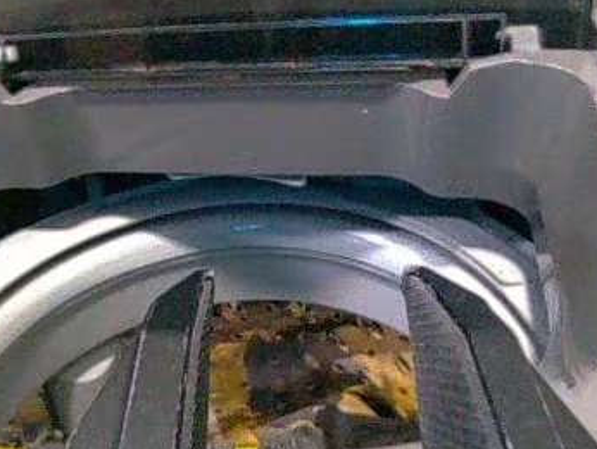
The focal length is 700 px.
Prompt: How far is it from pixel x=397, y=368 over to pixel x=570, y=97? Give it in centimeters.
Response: Around 37.1 cm

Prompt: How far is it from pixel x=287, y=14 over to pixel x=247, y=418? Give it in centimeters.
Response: Around 47.3 cm

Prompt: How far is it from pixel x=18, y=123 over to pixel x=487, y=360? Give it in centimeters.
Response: Around 43.2 cm

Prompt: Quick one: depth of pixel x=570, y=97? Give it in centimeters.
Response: Around 35.1 cm

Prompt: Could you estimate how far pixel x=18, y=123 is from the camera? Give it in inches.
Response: Around 17.8 in

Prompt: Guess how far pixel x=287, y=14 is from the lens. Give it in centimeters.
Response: Around 42.6 cm

